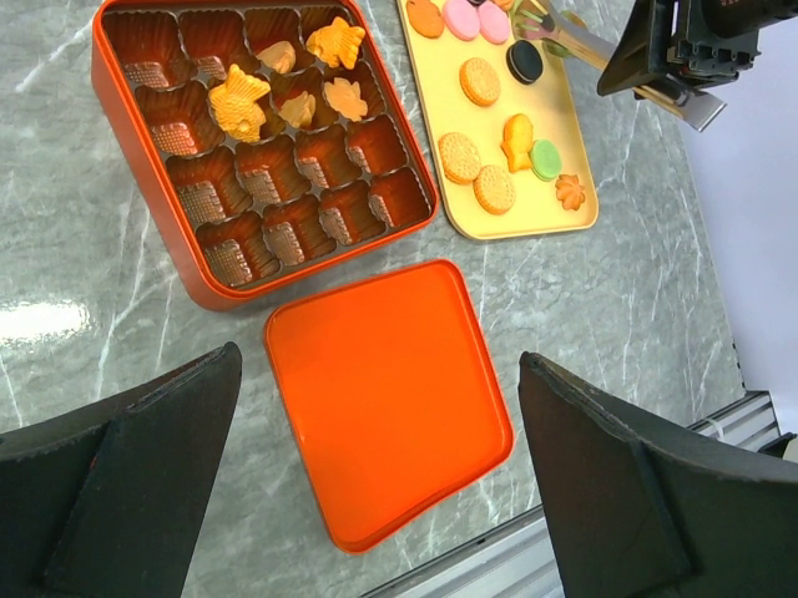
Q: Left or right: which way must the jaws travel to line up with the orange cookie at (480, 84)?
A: Easy: right.
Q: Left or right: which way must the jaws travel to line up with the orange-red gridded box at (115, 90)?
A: Easy: left.
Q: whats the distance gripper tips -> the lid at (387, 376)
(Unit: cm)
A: Around 24.1 cm to the lid at (387, 376).
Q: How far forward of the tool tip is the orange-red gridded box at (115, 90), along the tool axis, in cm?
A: Something like 18.6 cm.
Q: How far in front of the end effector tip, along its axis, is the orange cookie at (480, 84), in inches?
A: About 15.6 in.
